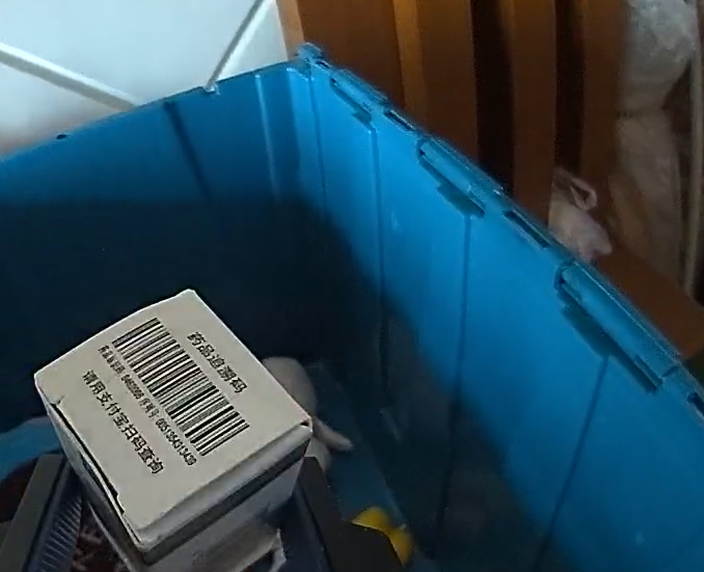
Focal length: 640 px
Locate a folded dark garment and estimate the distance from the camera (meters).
Not visible.
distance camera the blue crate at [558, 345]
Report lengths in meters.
0.259
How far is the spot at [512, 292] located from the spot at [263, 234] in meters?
0.291
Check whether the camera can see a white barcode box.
Yes.
